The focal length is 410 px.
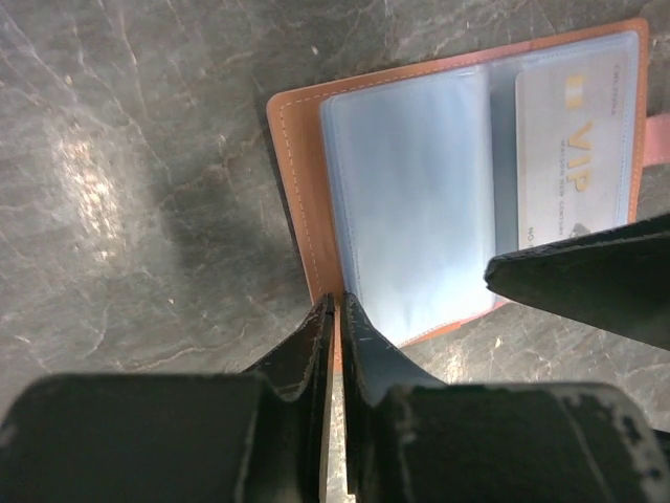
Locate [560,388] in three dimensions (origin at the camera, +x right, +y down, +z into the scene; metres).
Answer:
(0.018, 0.011, 0.033)

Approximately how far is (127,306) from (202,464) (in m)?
0.12

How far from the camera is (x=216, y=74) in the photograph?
11.9 cm

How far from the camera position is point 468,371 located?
191 millimetres

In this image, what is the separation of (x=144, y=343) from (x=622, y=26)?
0.22 metres

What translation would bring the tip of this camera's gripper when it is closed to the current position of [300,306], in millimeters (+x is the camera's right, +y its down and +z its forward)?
(-13, 0, 2)

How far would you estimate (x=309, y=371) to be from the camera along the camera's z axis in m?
0.08

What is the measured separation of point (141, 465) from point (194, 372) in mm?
125

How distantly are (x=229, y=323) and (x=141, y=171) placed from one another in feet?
0.19

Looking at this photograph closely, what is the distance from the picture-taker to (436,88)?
0.453 feet

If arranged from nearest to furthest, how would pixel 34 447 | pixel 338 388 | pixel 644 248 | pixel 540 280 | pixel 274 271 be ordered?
pixel 34 447, pixel 644 248, pixel 540 280, pixel 274 271, pixel 338 388

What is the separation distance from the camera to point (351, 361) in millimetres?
89

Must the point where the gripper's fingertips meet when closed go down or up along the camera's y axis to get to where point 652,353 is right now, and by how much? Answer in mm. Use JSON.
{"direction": "down", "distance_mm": 40}

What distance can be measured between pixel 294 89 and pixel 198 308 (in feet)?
0.26

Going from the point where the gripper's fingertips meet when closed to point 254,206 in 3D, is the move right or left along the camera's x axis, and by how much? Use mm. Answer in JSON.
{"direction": "left", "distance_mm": 26}

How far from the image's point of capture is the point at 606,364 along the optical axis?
228 millimetres

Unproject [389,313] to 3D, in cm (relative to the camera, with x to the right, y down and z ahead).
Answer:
(1.9, 2.3, 15.8)

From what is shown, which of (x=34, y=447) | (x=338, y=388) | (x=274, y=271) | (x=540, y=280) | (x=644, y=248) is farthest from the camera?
(x=338, y=388)

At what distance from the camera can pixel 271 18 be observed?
0.12 meters

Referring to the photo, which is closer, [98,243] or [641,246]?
[641,246]

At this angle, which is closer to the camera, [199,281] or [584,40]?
[199,281]

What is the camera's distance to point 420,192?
5.75 inches

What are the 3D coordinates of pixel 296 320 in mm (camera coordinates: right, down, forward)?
(-17, 25, 153)

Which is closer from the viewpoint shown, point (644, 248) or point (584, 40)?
point (644, 248)

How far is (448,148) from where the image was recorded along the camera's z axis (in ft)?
0.47

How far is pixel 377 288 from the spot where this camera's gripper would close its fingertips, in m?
0.02

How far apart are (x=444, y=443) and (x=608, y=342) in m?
0.24
